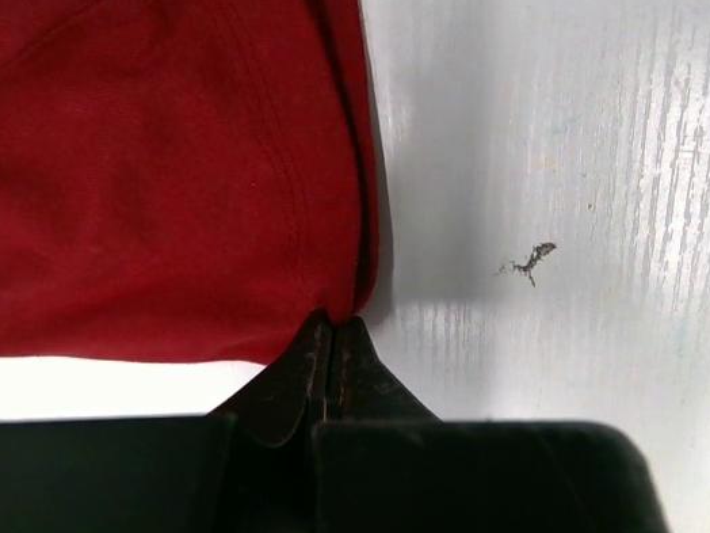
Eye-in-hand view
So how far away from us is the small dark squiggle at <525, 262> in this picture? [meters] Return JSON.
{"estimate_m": 0.136}
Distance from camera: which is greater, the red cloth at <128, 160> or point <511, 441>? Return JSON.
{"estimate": "red cloth at <128, 160>"}
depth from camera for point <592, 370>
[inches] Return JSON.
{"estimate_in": 5.7}
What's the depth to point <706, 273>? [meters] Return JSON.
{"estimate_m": 0.124}
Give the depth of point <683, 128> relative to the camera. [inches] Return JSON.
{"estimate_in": 4.4}
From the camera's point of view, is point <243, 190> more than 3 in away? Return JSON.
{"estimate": true}
